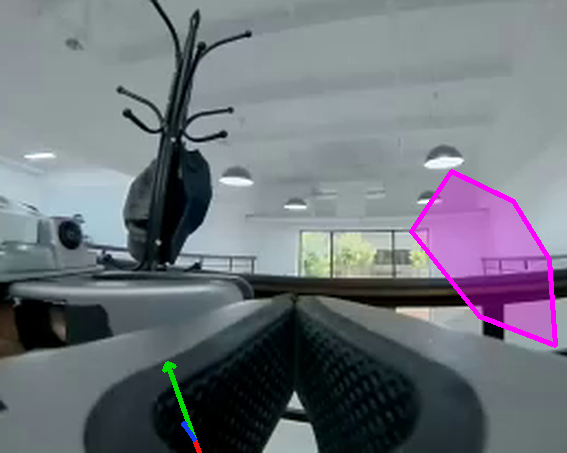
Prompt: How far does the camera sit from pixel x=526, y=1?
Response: ~9.5 feet.

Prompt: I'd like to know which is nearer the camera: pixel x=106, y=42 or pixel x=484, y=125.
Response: Pixel x=106, y=42.

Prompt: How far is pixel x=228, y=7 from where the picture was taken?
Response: ~11.5 feet.

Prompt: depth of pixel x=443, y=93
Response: ~16.2 feet.

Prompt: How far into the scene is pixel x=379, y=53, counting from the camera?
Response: ~14.0 feet.

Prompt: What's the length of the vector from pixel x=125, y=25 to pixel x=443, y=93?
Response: ~16.9 feet.

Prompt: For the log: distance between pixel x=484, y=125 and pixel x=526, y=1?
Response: ~10.0 feet.

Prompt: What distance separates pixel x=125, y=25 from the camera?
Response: ~12.4 feet.

